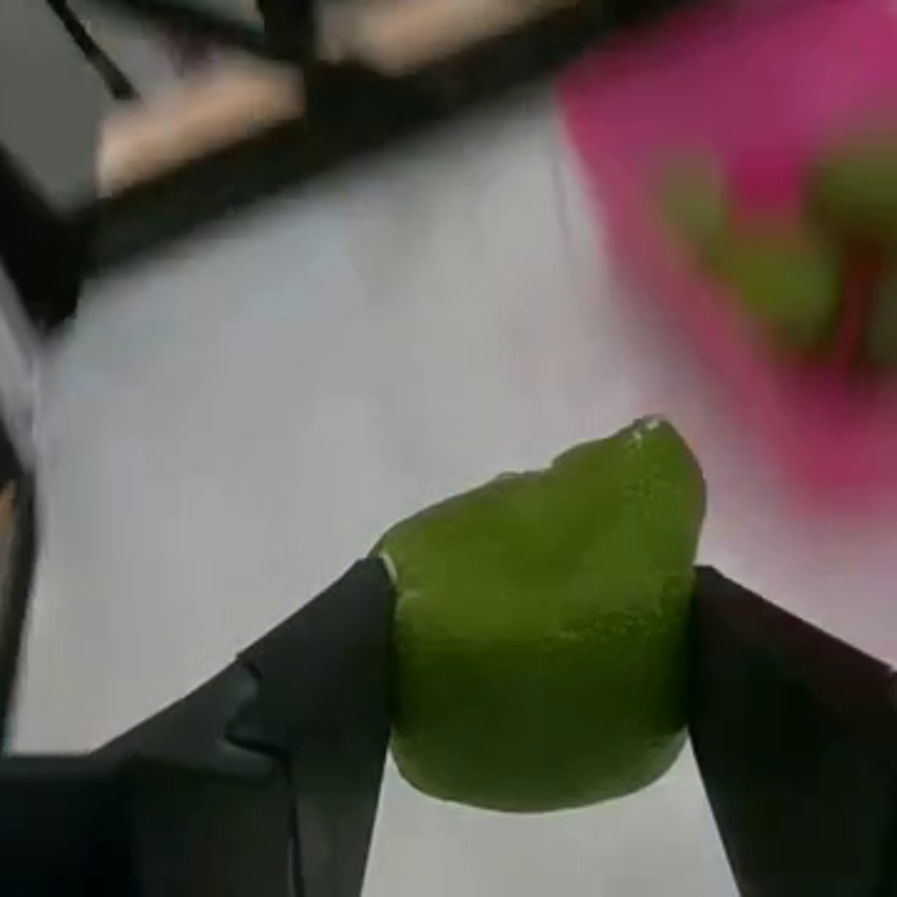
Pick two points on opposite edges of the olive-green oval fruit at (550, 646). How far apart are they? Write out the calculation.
Actual size ≈ 4.1 cm
Edges: (537, 472), (562, 808)
Size in pixels = √((562 - 537)² + (808 - 472)²) = 337 px
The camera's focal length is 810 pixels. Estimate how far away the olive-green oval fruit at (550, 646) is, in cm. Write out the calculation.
Distance from the camera = focal length · actual size / size in pixels = 810 · 4.1 / 337 = 9.9 cm
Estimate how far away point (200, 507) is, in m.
0.33
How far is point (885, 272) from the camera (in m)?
0.26
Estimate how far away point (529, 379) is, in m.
0.32
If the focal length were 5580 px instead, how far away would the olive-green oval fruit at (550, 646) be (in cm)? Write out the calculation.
Distance from the camera = focal length · actual size / size in pixels = 5580 · 4.1 / 337 = 67.9 cm
